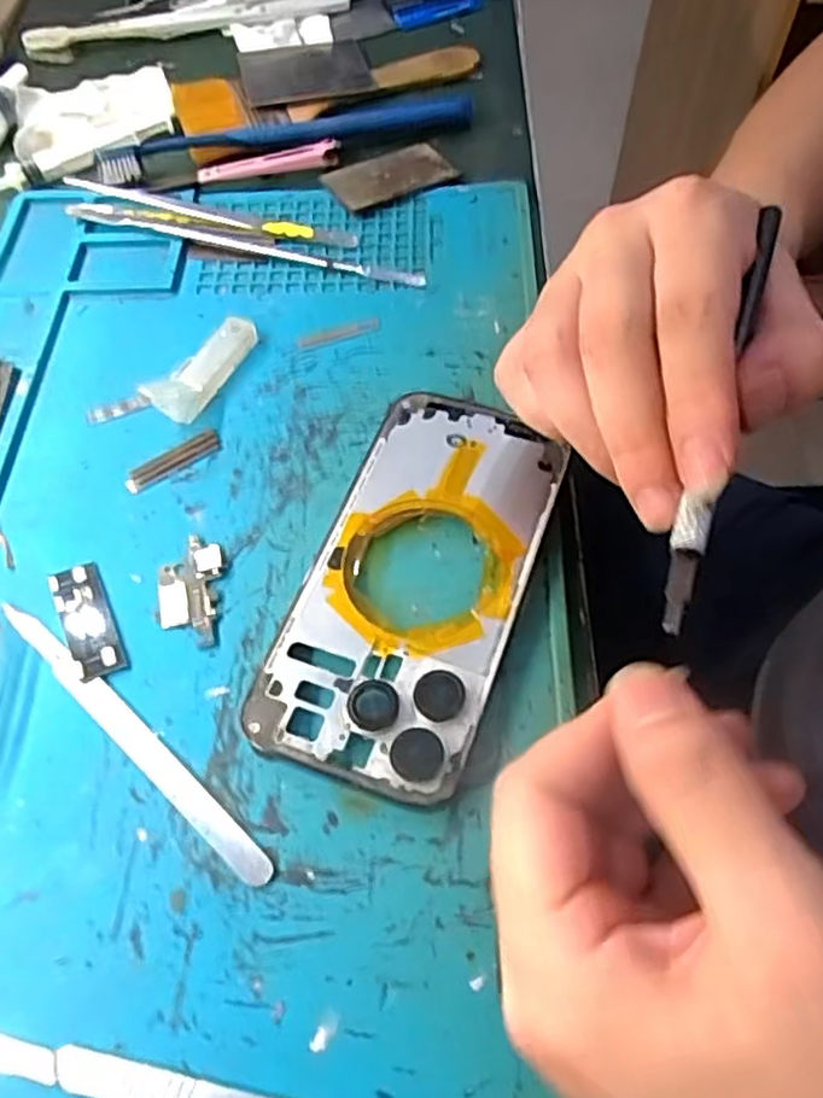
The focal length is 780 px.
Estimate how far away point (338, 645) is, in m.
0.256
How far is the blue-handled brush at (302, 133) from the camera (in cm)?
38.7
